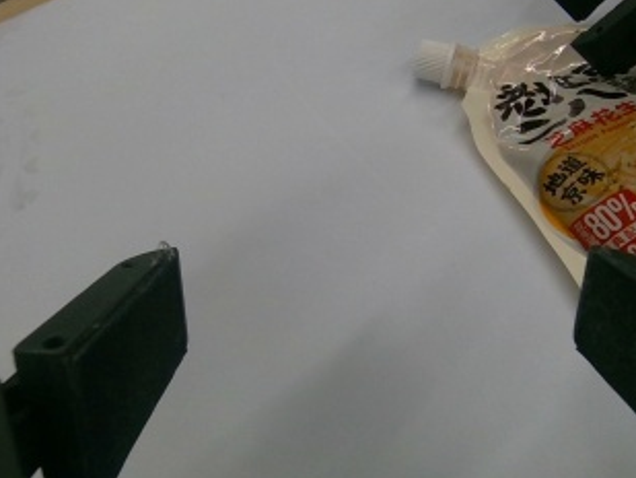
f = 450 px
quick check: the spouted sauce pouch at <614, 169> or the spot at <556, 71> closer to cam? Reply in plain English.

The spouted sauce pouch at <614, 169>, by the look of it.

Under 3 inches from the camera, the spot at <305, 184>? Yes or no?

No

The spot at <412, 338> is less than 9 inches from camera, true? Yes or no?

Yes

Tell me which of the spot at <143, 149> and the spot at <534, 275> sits nearer to the lens. Reply in plain English.

The nearer one is the spot at <534, 275>.

What is the true 3D distance from the spouted sauce pouch at <614, 169> to the spot at <305, 184>? Measure in inches. Reply in plain English.

approx 4.5 inches

Give me the direct distance from the spot at <556, 71> to the spot at <332, 188>. Measure in inches. Reply in plain English.

Around 4.5 inches.

